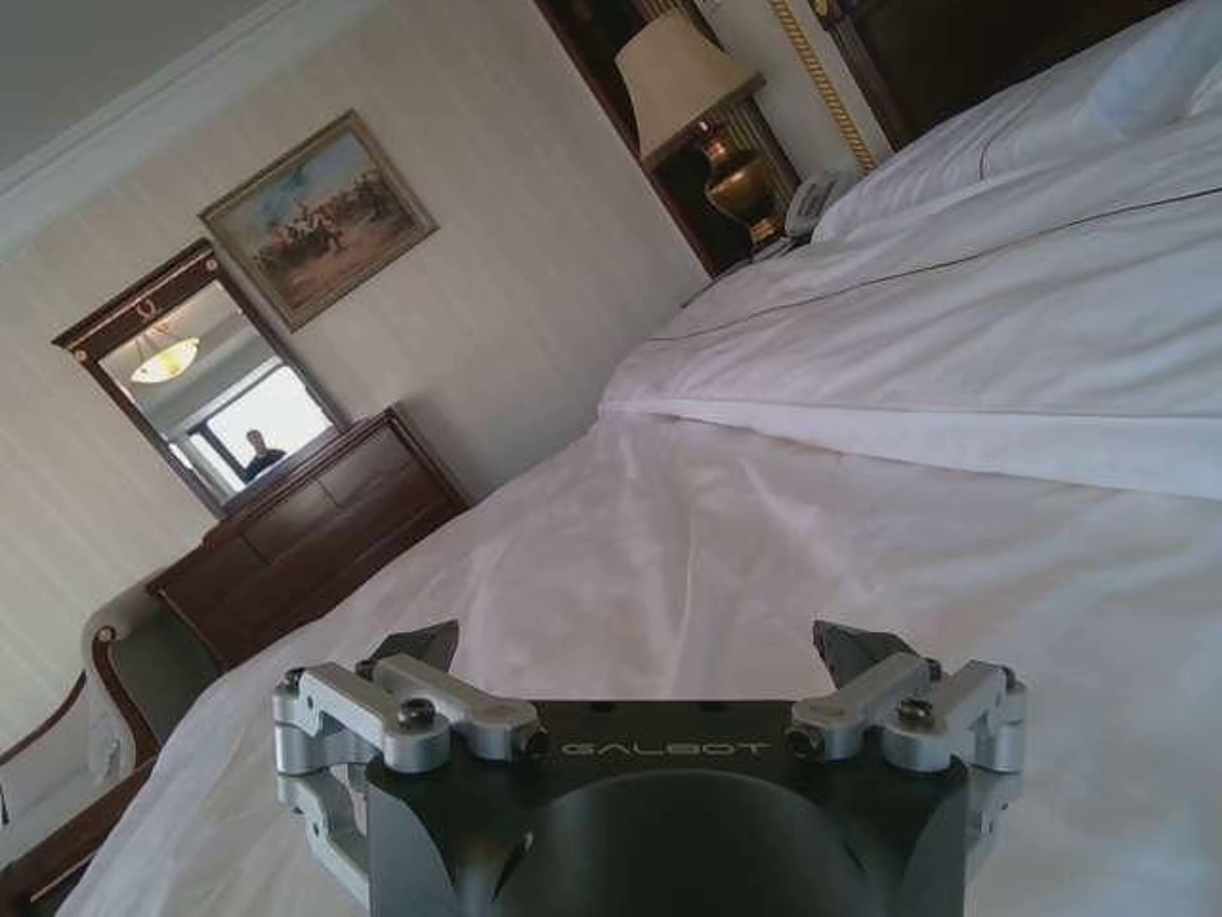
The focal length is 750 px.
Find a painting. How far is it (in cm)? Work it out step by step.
Location: (329, 214)
Edge pixels: (247, 272), (393, 168)
Apparent size = √((393 − 247)² + (272 − 168)²) = 179 px
Physical size ≈ 78.1 cm
Distance = focal length × physical size ÷ apparent size = 750 × 78.1 ÷ 179 = 327.2 cm
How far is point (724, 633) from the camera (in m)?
0.541
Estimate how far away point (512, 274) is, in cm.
345.3
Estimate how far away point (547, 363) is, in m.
3.532
